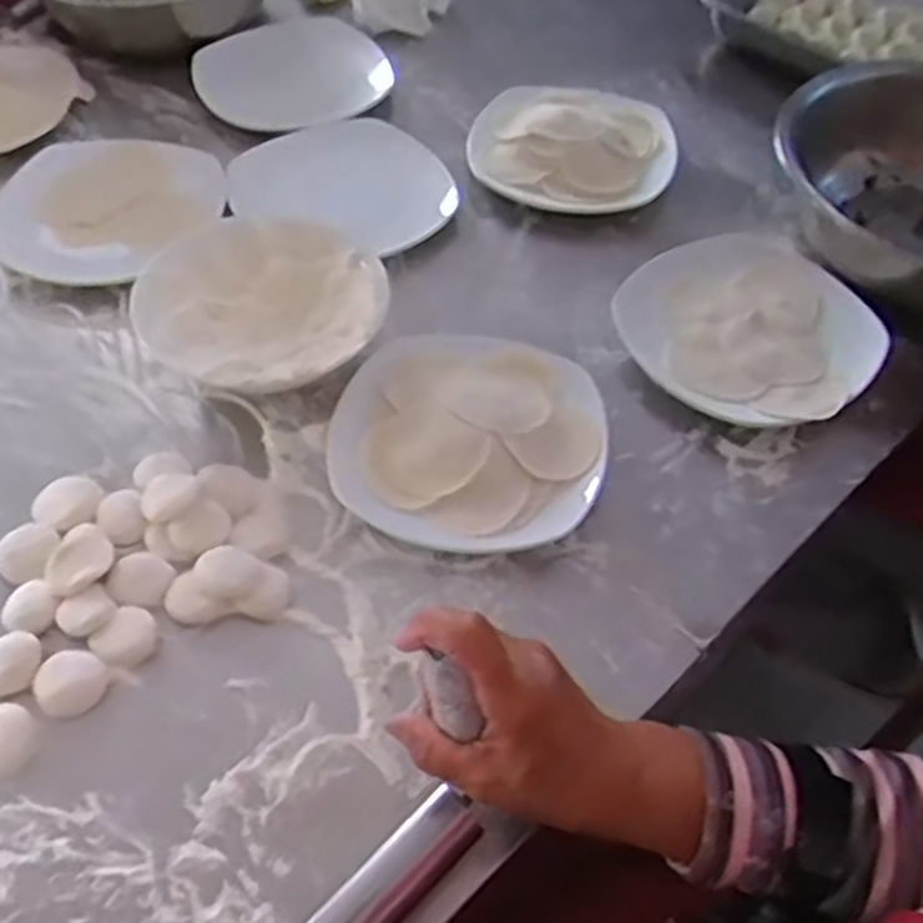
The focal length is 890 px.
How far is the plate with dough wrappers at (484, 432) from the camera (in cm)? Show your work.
Endpoints: (326, 445), (607, 445)
Real size ≈ 19.2 cm
Size in the image = 607 - 326 = 281 px
Depth = focal length · real size / size in the image = 890 · 19.2 / 281 = 60.8 cm
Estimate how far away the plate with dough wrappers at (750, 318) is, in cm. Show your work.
Endpoints: (616, 329), (888, 331)
Real size ≈ 20.9 cm
Size in the image = √((888 - 616)² + (331 - 329)²) = 272 px
Depth = focal length · real size / size in the image = 890 · 20.9 / 272 = 68.4 cm
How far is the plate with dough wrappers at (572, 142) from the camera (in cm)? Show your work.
Endpoints: (466, 145), (677, 156)
Real size ≈ 19.6 cm
Size in the image = √((677 - 466)² + (156 - 145)²) = 211 px
Depth = focal length · real size / size in the image = 890 · 19.6 / 211 = 82.7 cm
